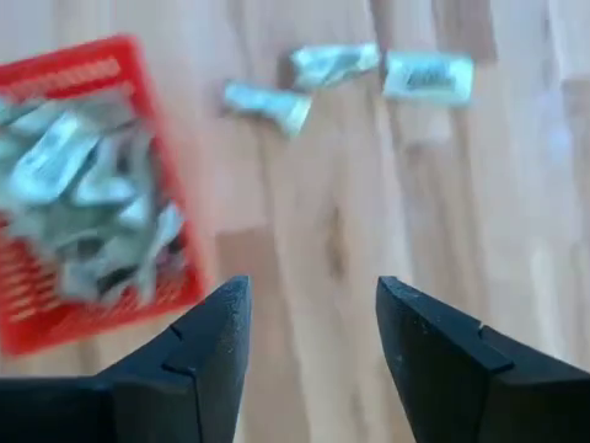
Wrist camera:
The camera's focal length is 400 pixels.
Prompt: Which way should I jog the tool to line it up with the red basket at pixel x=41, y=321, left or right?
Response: Left

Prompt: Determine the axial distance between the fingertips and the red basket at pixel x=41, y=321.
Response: 9.9 centimeters

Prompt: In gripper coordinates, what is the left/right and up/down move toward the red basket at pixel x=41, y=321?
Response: Left 15.1 centimeters, down 7.9 centimeters

